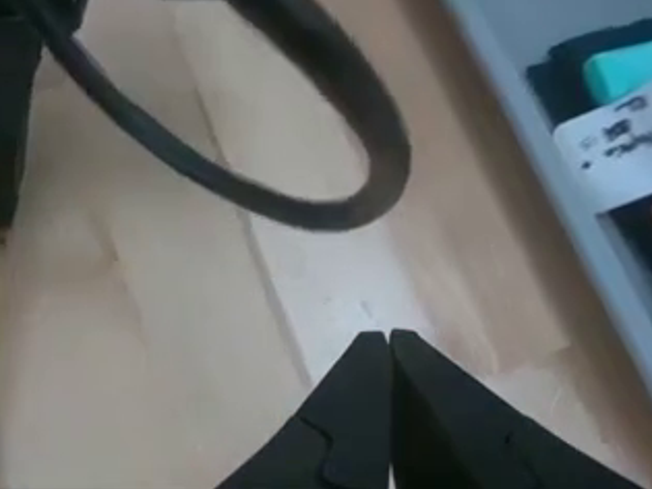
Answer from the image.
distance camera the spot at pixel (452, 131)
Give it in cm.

Approximately 25.0 centimeters.

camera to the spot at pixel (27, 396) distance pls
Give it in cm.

Approximately 19.7 centimeters.

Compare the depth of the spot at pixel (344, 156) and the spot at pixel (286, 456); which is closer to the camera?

The spot at pixel (286, 456).

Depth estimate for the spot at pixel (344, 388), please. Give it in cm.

Approximately 8.2 centimeters.

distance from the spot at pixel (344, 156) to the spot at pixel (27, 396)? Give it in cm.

Approximately 12.9 centimeters.

